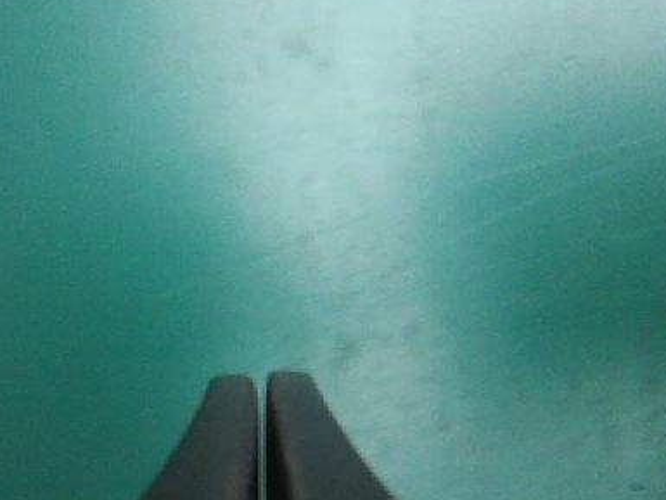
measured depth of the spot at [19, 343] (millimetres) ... 208
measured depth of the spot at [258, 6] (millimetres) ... 213
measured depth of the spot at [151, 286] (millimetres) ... 213
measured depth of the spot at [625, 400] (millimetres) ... 233
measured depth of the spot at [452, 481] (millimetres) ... 228
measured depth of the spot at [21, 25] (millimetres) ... 205
